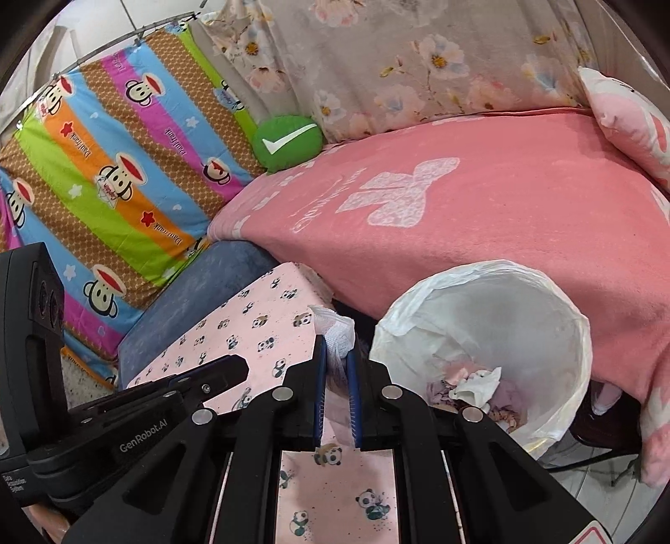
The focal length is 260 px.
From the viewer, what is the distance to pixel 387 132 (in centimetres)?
92.8

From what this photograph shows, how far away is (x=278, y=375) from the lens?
1.149 ft

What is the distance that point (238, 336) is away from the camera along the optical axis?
0.462m

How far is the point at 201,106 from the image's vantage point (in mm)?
868

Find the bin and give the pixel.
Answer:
(481, 309)

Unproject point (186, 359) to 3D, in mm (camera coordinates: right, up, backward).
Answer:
(-326, -169, -482)

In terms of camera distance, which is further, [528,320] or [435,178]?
[435,178]

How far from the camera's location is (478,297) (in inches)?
12.47

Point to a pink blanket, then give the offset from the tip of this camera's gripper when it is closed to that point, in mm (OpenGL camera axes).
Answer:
(461, 210), offset (194, 149, -235)

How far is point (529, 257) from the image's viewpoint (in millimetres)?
250

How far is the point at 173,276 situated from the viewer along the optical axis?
97.4cm

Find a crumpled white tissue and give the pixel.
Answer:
(337, 329)

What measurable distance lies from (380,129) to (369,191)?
607mm

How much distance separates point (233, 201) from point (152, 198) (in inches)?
15.06

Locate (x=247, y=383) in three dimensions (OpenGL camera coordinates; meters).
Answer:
(-0.138, -0.158, -0.365)

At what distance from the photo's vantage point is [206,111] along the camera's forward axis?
2.935 feet

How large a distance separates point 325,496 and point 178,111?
1.323 m

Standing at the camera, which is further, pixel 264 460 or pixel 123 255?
pixel 123 255

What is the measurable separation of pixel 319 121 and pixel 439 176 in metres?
0.866

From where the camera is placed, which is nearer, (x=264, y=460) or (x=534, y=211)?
(x=264, y=460)
